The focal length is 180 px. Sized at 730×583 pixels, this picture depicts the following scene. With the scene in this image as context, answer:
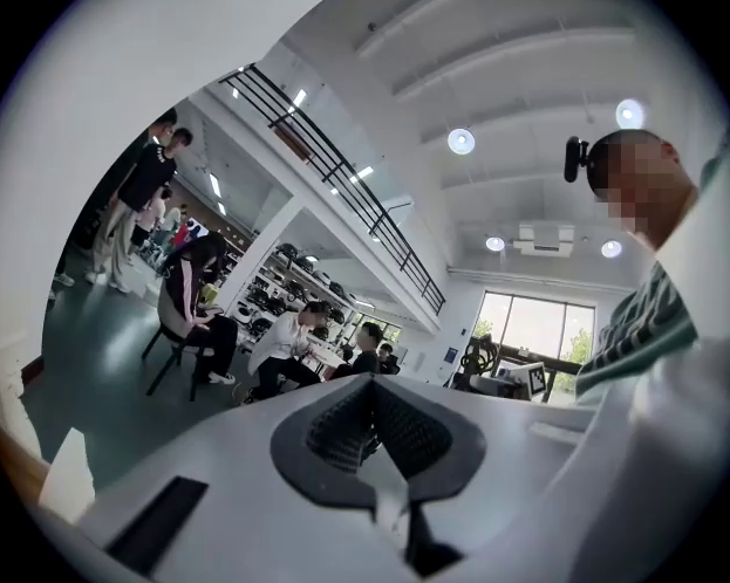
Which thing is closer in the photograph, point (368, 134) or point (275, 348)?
point (275, 348)

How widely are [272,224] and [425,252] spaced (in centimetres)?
435.1

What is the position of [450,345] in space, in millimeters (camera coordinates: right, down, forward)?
(2631, 1698, 5043)

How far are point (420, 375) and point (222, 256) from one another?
222.92 inches

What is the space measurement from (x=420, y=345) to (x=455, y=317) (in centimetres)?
148.0

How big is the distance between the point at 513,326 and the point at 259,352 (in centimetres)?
607.0

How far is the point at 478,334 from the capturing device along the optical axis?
4825mm

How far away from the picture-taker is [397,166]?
176.32 inches

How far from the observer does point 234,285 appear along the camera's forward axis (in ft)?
6.68

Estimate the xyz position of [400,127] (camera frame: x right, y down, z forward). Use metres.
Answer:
(0.887, -4.190, 3.445)

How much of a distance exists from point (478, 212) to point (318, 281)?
5109mm

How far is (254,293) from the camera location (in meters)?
2.35

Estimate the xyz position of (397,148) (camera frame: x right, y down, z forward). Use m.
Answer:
(0.895, -3.943, 3.992)

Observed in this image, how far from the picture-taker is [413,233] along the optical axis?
472.4 cm

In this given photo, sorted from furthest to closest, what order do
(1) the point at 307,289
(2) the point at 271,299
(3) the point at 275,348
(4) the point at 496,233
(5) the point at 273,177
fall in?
(4) the point at 496,233, (1) the point at 307,289, (2) the point at 271,299, (5) the point at 273,177, (3) the point at 275,348

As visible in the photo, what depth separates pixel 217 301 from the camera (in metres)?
1.92

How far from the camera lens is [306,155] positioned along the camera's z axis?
2446 mm

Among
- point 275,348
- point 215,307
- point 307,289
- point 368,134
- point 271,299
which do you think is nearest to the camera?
point 215,307

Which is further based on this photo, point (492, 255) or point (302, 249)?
point (492, 255)

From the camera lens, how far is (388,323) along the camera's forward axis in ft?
22.66

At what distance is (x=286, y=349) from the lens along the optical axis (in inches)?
59.58

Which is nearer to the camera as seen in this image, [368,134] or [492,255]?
[368,134]

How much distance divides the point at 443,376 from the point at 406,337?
1833 mm
